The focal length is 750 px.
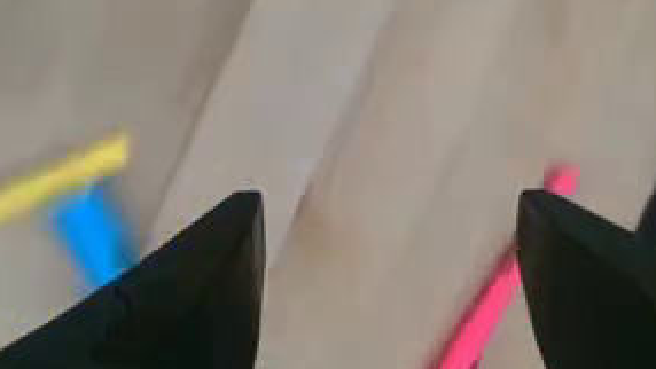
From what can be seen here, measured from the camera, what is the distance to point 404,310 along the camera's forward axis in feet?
1.006

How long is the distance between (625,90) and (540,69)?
44 mm

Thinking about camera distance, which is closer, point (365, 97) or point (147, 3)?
point (147, 3)

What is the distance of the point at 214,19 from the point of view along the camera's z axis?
245mm

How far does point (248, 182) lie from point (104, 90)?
60mm

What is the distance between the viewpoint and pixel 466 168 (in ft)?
0.969

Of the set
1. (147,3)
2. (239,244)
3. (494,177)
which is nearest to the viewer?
(239,244)

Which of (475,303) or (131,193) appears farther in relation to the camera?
(475,303)

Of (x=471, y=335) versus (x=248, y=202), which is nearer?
(x=248, y=202)

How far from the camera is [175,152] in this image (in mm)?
255

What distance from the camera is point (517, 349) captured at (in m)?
0.332

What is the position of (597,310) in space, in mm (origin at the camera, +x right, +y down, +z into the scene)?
(30, 14, 84)

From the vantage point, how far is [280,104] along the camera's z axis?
26.2 cm

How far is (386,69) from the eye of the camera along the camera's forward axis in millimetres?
271

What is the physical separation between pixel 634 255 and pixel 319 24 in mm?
189

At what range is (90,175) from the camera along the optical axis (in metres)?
0.245

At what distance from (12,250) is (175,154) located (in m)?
0.061

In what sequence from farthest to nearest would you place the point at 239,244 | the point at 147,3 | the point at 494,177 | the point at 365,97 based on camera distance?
1. the point at 494,177
2. the point at 365,97
3. the point at 147,3
4. the point at 239,244

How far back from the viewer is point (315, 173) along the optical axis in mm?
274

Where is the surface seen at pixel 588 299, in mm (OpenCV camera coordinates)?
(29, 13, 86)

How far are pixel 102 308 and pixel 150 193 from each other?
18.9 centimetres

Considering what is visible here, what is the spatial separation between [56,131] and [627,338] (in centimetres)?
20.3

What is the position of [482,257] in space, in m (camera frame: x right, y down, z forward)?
(0.064, 0.030, 0.312)
